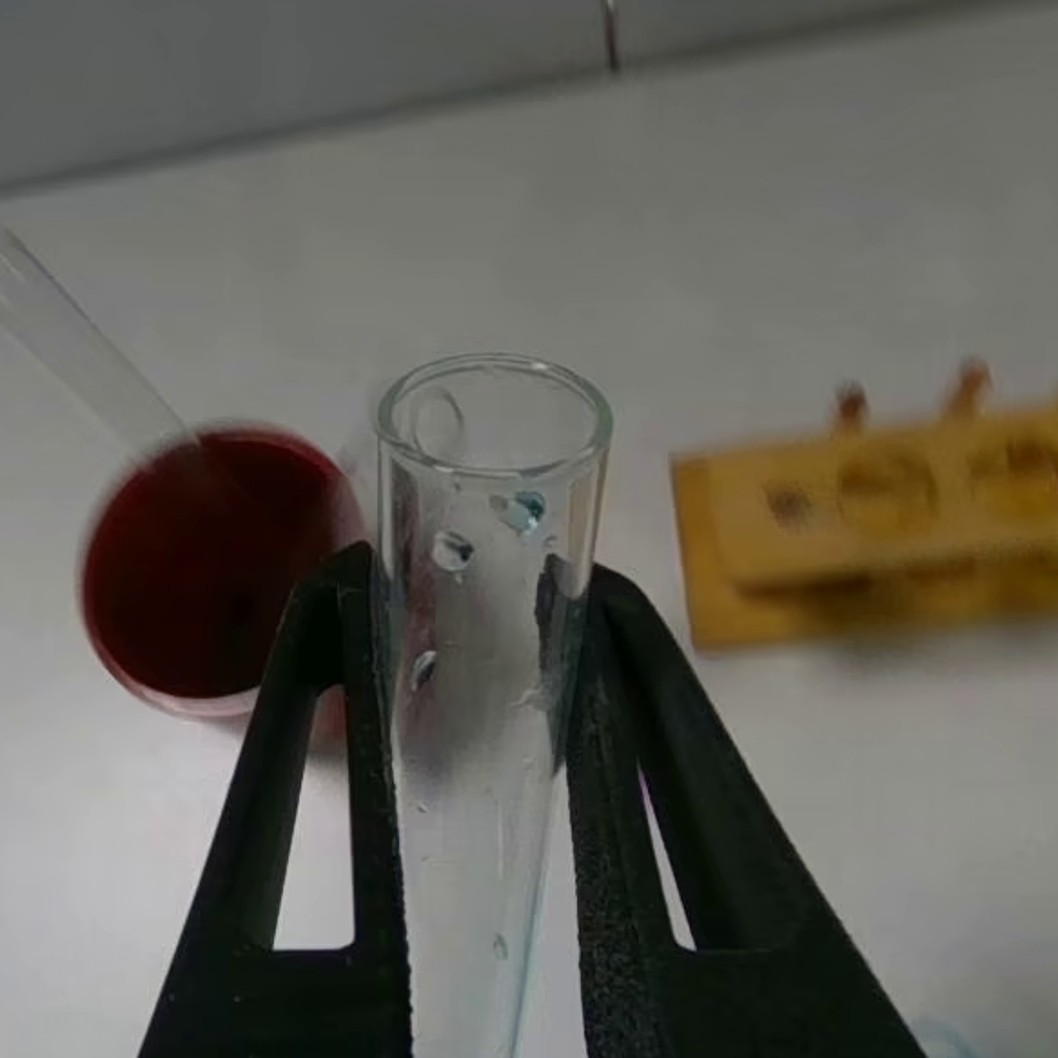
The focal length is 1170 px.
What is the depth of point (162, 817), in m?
0.398
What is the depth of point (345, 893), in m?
0.355
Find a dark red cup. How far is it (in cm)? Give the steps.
Pixel: (220, 523)
Endpoints: (125, 685), (288, 432)
Size in the image = sqrt((288 - 125)^2 + (685 - 432)^2) = 301 px
Physical size ≈ 8.3 cm
Depth = focal length * physical size / size in the image = 1170 * 8.3 / 301 = 32.3 cm
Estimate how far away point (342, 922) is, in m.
0.353
